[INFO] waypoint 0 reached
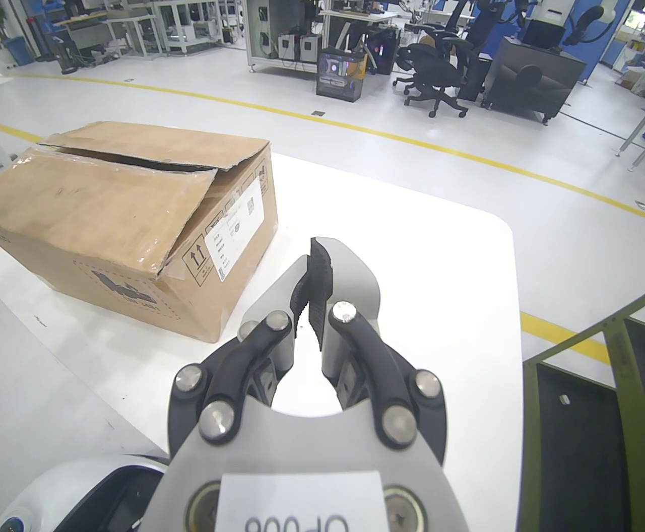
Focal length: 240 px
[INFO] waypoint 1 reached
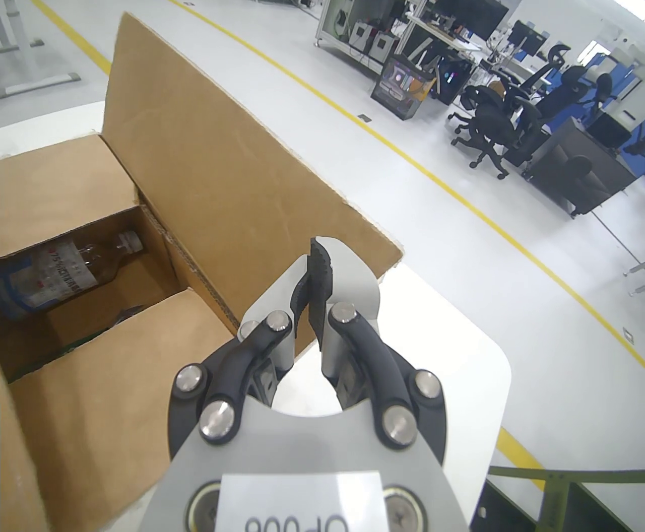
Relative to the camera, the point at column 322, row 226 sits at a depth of 138 mm.
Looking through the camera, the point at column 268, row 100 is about 1920 mm away.
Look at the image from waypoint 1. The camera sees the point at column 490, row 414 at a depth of 368 mm.
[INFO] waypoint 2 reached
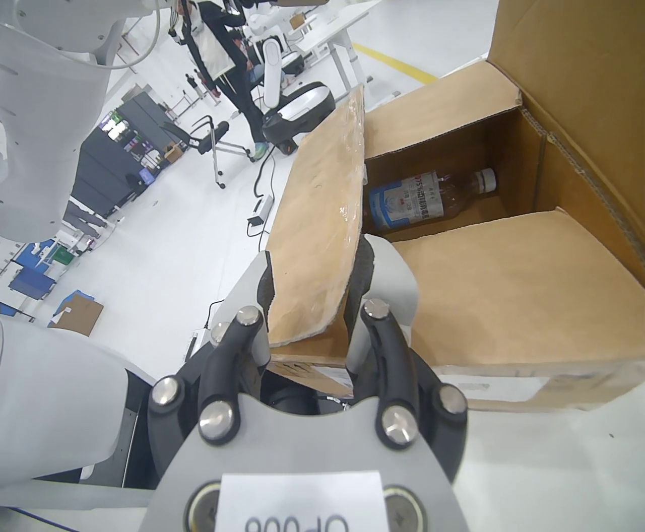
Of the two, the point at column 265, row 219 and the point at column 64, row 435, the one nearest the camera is the point at column 64, row 435.
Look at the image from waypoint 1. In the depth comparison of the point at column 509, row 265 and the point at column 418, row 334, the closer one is the point at column 418, row 334.
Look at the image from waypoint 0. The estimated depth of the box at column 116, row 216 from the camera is 228 mm.
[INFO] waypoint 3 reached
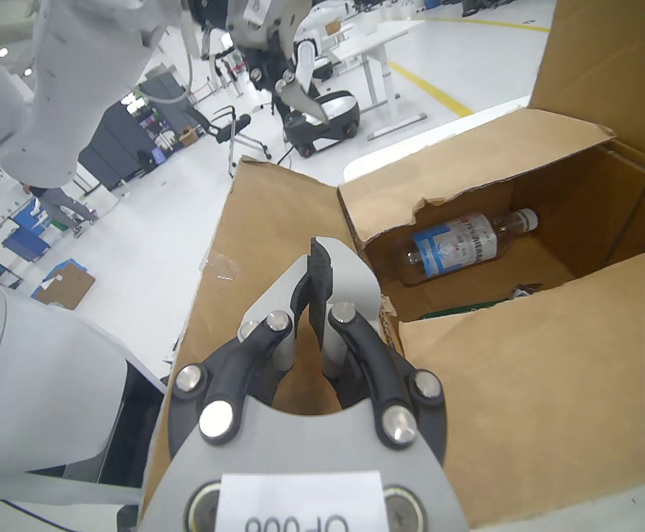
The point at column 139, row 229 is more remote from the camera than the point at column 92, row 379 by 2335 mm.
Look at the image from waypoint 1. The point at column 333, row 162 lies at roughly 1696 mm from the camera.
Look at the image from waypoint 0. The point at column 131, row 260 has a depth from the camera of 200 mm.
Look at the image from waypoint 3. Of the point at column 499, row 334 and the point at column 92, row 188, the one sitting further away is the point at column 92, row 188.
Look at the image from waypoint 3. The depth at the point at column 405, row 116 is 2049 mm.
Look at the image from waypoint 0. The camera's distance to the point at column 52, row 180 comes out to 261 mm.
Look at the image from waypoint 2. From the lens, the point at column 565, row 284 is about 114 mm away.
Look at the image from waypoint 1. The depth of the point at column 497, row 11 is 2140 mm.
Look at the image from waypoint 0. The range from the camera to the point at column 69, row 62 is 3459 mm.
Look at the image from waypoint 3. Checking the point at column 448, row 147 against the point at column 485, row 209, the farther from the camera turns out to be the point at column 485, row 209.
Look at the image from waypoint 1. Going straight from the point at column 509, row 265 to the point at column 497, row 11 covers 2627 mm.
